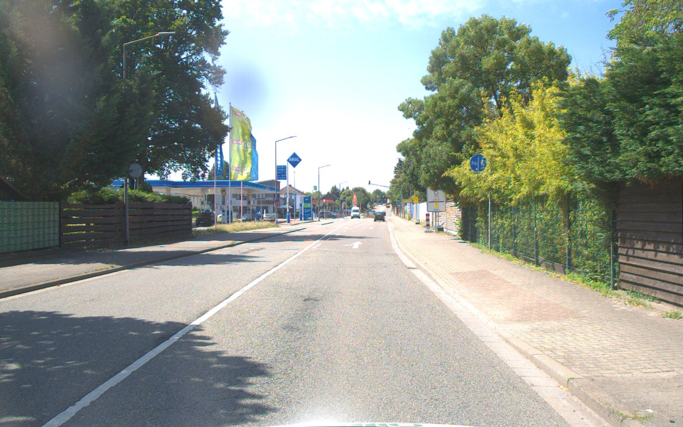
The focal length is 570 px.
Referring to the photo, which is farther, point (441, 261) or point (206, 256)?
point (206, 256)

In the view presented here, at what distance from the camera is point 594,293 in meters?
9.78

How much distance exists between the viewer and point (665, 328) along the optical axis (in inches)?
274

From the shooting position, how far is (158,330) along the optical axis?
7.70 meters

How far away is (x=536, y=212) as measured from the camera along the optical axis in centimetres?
1539

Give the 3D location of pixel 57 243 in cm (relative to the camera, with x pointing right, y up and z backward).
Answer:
(-966, -108, -1912)

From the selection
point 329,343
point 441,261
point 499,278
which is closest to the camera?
point 329,343

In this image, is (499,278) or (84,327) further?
(499,278)

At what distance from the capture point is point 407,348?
6562 mm

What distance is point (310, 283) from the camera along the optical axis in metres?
12.6

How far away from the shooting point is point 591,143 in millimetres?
9534

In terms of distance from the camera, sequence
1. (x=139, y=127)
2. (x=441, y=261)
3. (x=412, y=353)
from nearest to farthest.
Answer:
(x=412, y=353) < (x=441, y=261) < (x=139, y=127)

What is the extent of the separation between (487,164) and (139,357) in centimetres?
1530

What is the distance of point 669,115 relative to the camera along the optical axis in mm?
6984

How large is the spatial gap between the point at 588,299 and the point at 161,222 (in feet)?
82.9

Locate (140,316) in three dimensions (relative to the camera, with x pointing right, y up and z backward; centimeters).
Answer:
(-311, -153, -864)

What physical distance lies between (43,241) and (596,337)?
1716 cm

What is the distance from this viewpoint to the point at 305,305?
970cm

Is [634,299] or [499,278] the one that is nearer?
[634,299]

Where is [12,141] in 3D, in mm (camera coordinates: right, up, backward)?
(-9769, 1905, -16762)

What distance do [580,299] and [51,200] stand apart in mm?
16632

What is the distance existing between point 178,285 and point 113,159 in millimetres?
8844

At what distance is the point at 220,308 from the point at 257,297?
4.09 ft
